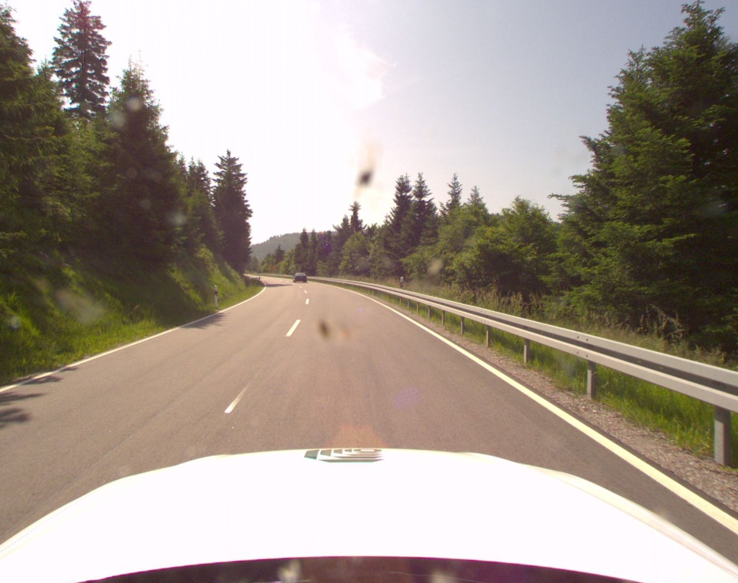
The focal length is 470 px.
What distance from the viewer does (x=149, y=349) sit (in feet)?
32.3

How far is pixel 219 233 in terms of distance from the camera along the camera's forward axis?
48.8m

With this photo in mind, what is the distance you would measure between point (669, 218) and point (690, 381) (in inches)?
401

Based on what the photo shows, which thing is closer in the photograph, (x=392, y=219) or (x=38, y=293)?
(x=38, y=293)

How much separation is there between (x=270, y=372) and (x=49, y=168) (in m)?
11.2

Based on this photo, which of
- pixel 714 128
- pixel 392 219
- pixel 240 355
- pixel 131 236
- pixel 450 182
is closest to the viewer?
pixel 240 355

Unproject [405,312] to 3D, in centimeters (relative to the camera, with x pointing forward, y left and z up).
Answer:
(1816, -128, -78)

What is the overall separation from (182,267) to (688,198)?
2566 cm

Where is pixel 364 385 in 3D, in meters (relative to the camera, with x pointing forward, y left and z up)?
(6.48, 0.10, -1.25)

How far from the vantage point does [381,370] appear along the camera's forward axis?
7.43 metres

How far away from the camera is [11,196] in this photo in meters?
11.3

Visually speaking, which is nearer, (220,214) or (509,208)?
(509,208)

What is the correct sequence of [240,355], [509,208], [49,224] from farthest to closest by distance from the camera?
[509,208], [49,224], [240,355]

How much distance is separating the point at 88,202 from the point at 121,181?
337 cm

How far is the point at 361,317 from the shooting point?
636 inches

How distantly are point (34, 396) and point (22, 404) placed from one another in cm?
41

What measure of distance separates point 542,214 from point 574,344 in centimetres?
2513

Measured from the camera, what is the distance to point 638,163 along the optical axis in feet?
38.1

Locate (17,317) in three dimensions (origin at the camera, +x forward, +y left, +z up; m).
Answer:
(10.82, 8.50, -0.61)

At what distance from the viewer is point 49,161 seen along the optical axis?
13.1 metres

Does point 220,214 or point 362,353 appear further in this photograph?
point 220,214

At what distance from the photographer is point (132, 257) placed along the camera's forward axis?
2134 centimetres

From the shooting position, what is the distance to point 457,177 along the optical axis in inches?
2010
